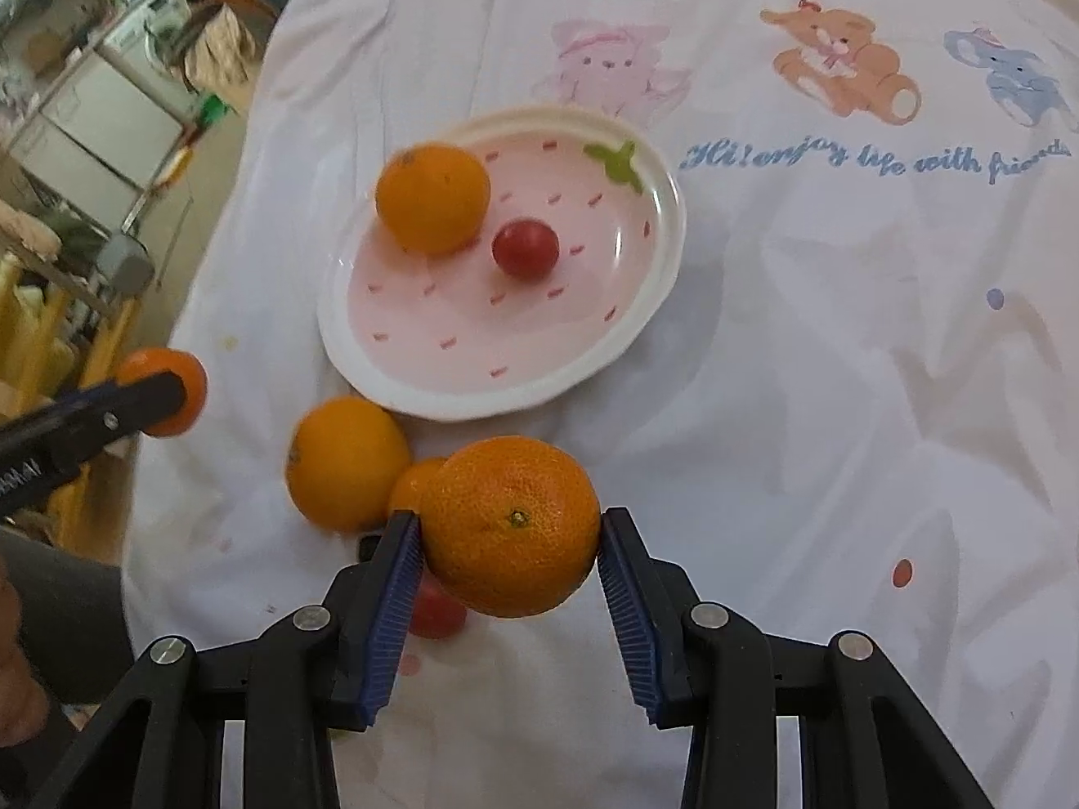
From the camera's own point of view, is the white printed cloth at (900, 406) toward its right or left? Right.
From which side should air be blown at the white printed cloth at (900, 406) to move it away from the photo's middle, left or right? Left.
